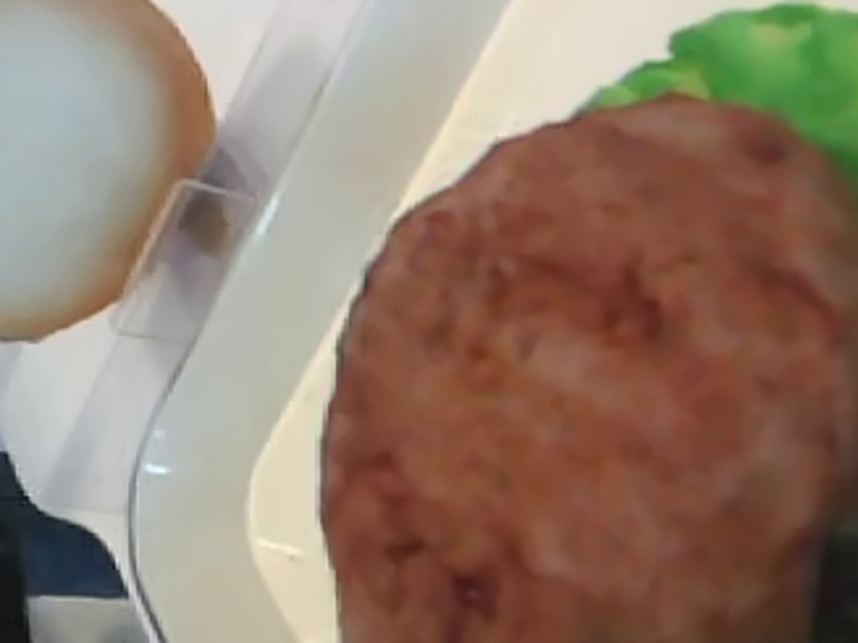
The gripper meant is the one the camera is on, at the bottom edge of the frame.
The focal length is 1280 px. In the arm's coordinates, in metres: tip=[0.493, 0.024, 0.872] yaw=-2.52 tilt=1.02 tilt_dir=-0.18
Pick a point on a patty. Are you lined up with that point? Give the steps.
Patty: at (612, 431)
Spot straight below the gripper: (560, 634)
Error right in the image ≈ 0.009 m
Error up in the image ≈ 0.021 m
Image right, in the arm's axes = (cos(yaw), sin(yaw)) = (cos(-2.52), sin(-2.52)) = (-0.813, -0.582)
Image up, in the arm's axes = (-sin(yaw), cos(yaw)) = (0.582, -0.813)
Move = error right × image right + error up × image up = 0.009 × (-0.813, -0.582) + 0.021 × (0.582, -0.813) = (0.005, -0.022) m
New position = tip + move = (0.493, 0.024) + (0.005, -0.022) = (0.498, 0.002) m
Distance to move = √(0.005² + (-0.022)²) = 0.023 m
Lined up (within 0.02 m)? 0.023 ≥ 0.02, so no
